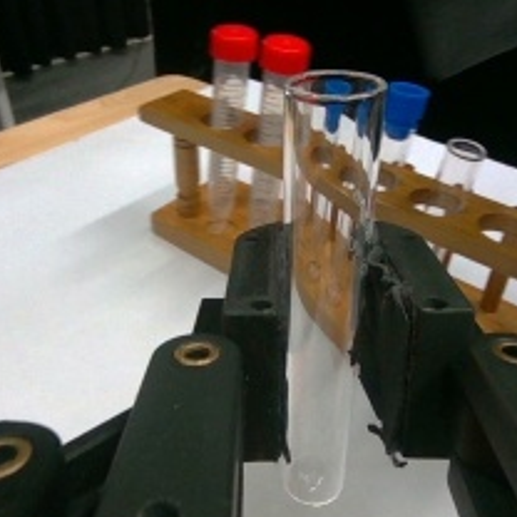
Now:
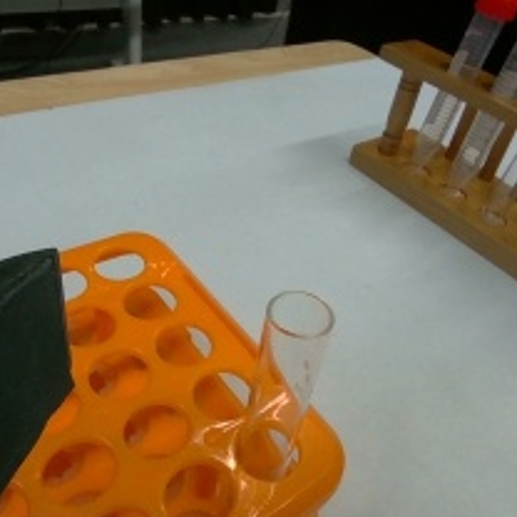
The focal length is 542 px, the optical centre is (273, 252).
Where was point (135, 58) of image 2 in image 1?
[5, 114]
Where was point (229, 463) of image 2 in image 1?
out of view
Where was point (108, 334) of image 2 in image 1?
out of view
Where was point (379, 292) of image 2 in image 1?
hidden
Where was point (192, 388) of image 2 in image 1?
out of view
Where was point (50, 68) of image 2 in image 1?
out of view
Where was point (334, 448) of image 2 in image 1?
out of view
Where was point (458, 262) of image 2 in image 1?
hidden
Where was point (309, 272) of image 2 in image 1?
[89, 395]
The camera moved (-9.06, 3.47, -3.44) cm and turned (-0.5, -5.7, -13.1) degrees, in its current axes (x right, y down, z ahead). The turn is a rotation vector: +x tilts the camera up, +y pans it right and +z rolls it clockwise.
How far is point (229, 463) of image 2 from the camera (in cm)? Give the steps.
In image 1: out of view, so can't triangulate
Estimated depth ≈ 14.7 cm
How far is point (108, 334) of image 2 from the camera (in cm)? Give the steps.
In image 1: out of view, so can't triangulate
Estimated depth ≈ 18.0 cm
